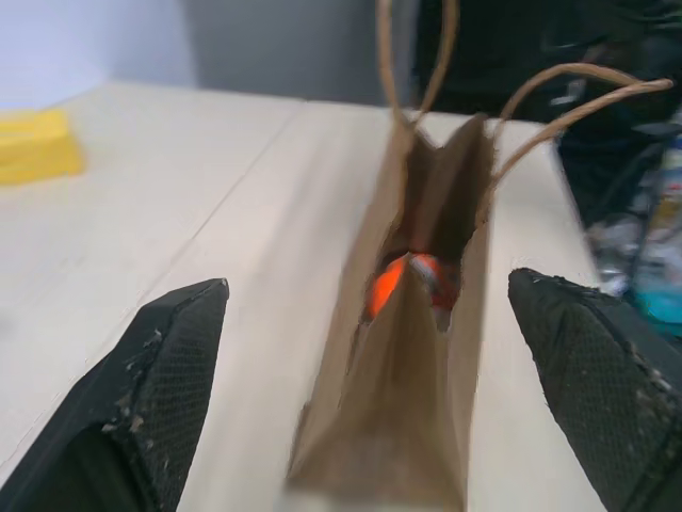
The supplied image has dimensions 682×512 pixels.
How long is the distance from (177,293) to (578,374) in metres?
0.08

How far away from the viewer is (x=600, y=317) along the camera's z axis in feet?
0.23

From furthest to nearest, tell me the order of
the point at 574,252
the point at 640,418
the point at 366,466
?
the point at 574,252
the point at 366,466
the point at 640,418

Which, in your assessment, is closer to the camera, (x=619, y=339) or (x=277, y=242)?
(x=619, y=339)

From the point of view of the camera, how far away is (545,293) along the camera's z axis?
0.09 metres

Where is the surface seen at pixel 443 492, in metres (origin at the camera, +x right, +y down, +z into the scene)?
(0.050, 0.116, 0.207)

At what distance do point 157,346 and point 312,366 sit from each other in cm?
23.0

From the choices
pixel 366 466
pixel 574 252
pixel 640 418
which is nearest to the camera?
pixel 640 418

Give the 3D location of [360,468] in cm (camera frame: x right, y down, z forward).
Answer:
(1.0, 10.8, 21.5)

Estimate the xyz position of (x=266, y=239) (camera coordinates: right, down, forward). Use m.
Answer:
(-0.071, -0.018, 0.400)

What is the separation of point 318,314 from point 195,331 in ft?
0.81

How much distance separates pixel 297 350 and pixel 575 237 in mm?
294

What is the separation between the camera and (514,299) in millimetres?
101

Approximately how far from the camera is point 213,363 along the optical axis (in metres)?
0.09

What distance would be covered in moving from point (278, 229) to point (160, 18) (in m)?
0.67

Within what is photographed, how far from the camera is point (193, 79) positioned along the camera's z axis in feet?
3.00

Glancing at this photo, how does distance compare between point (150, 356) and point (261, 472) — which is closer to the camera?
point (150, 356)

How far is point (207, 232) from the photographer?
40.6 centimetres

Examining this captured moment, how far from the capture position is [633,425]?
6.1 cm

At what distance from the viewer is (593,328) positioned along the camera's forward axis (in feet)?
0.23

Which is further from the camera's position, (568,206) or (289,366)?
(568,206)

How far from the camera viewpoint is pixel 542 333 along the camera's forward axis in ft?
0.28

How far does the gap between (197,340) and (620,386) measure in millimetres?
72
